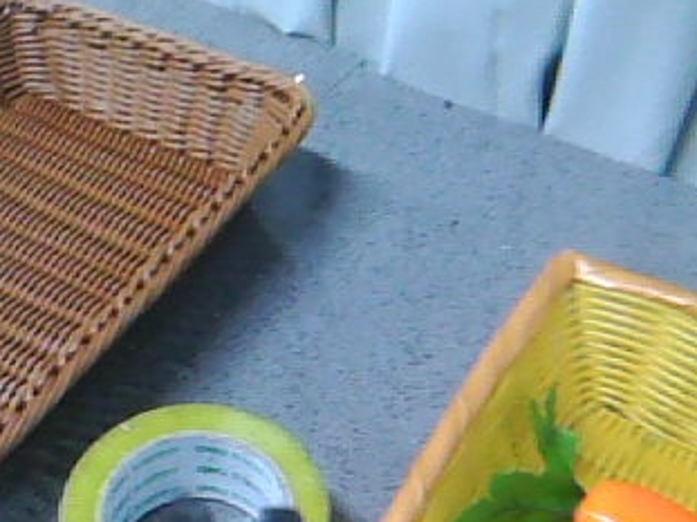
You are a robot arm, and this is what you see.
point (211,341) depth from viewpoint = 572 mm
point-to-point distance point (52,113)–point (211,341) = 210 mm
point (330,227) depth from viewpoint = 643 mm
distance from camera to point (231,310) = 589 mm
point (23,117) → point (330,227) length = 210 mm
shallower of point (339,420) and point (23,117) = point (339,420)
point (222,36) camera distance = 777 mm
